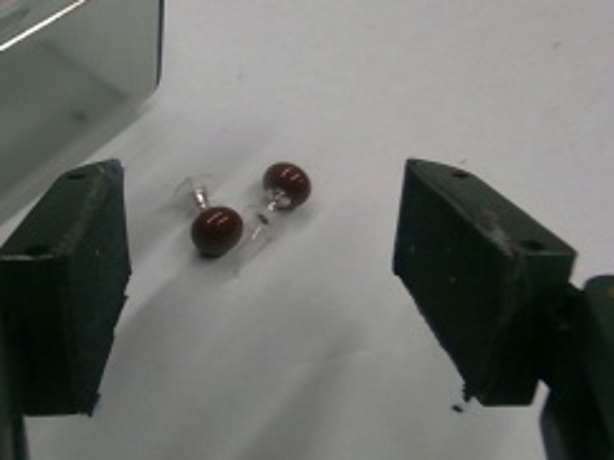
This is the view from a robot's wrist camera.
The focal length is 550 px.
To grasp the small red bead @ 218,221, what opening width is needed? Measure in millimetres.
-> 10 millimetres.
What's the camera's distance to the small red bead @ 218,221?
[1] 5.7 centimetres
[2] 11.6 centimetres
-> [2] 11.6 centimetres
